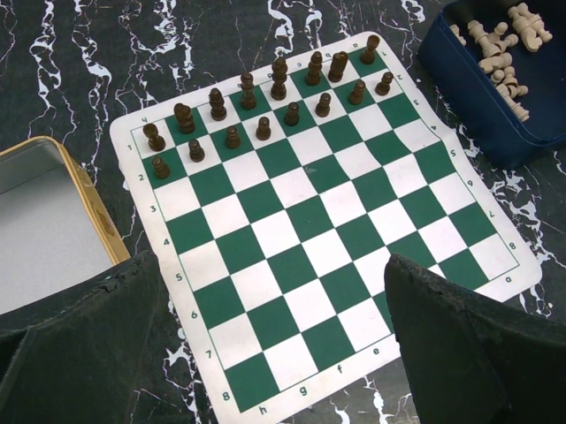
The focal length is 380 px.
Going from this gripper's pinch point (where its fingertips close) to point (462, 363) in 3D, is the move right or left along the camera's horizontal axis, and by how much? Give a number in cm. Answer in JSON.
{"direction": "right", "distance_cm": 4.6}

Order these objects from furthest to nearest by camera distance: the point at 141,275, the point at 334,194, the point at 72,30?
the point at 72,30, the point at 334,194, the point at 141,275

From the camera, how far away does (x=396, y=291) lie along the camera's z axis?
13.5 cm

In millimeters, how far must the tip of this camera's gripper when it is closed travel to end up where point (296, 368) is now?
216

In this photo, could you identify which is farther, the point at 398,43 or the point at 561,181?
the point at 398,43

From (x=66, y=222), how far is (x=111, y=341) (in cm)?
30.5

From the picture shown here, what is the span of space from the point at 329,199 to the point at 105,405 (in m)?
0.306

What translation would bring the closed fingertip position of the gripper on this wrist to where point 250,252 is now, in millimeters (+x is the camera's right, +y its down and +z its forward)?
(-26, 19, 213)

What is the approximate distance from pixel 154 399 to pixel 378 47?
0.441 meters

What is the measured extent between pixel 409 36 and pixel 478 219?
0.239 metres

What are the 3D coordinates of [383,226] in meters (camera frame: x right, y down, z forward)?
(0.099, 0.014, 0.378)

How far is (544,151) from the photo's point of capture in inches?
15.05

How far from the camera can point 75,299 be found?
9.4 cm

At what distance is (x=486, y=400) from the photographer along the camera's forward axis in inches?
3.07

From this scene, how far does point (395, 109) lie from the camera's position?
42.6 centimetres

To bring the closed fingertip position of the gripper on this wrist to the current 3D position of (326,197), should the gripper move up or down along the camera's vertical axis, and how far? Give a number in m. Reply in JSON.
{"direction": "up", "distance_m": 0.034}

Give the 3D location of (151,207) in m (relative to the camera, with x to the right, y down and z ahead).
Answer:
(-0.128, -0.005, 0.372)

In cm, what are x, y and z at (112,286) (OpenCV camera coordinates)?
(-4.8, 2.1, 10.6)

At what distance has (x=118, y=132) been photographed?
398mm

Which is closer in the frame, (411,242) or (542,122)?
(411,242)

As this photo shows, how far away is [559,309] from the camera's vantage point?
0.361 meters

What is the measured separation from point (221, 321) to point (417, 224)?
8.32 inches

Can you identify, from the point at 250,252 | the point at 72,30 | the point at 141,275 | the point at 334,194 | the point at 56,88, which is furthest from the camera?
the point at 72,30

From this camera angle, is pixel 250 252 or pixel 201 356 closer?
pixel 201 356

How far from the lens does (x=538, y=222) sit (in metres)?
0.391

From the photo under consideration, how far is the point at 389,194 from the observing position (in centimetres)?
39.0

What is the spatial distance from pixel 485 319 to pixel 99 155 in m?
0.393
